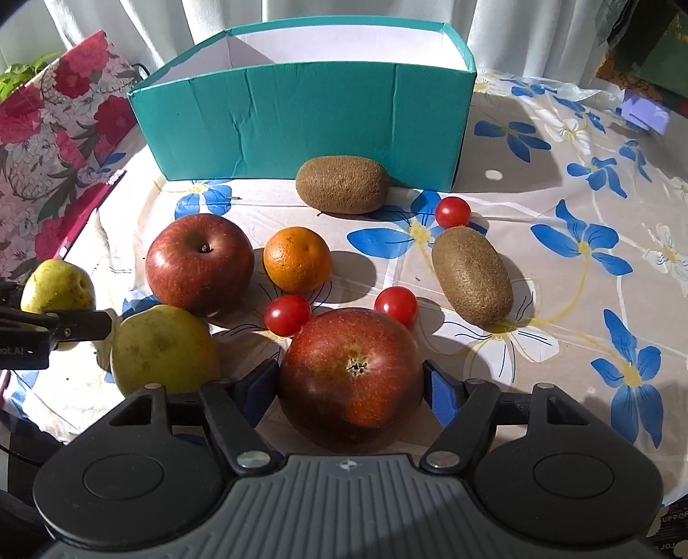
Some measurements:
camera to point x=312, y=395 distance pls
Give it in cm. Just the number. 10.9
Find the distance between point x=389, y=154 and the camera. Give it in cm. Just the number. 23.2
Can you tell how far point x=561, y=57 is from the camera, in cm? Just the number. 36.5
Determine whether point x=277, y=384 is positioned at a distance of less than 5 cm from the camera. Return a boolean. False
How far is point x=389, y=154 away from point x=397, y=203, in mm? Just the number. 40
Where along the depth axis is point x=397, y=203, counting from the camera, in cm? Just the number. 24.8
